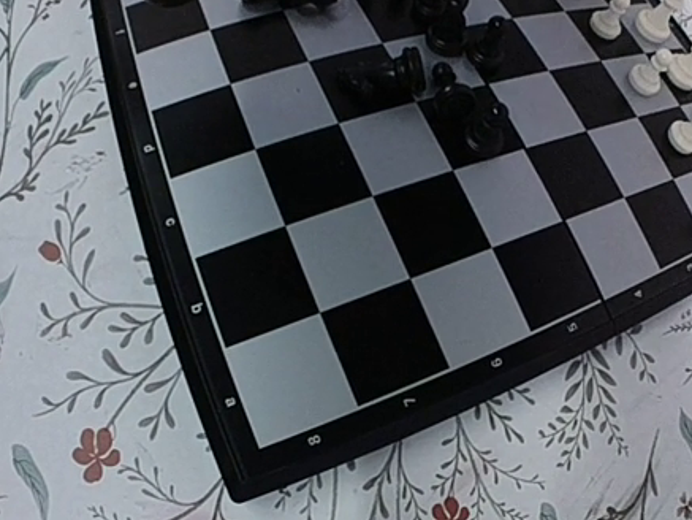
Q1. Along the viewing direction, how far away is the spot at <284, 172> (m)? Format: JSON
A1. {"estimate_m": 0.185}

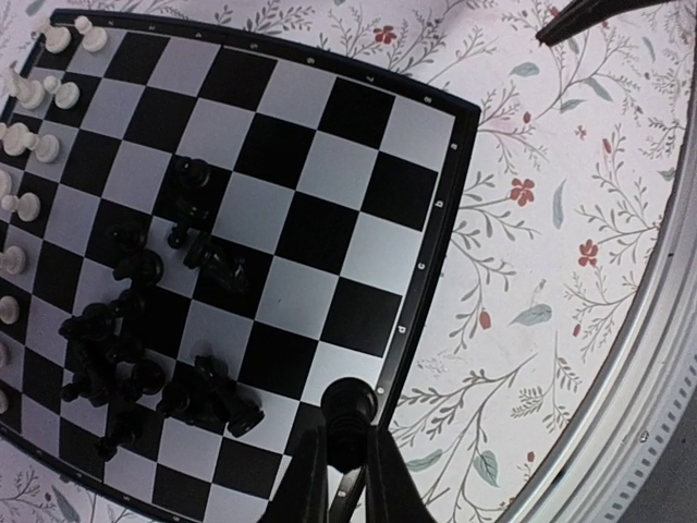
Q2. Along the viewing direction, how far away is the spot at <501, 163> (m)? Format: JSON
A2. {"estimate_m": 0.198}

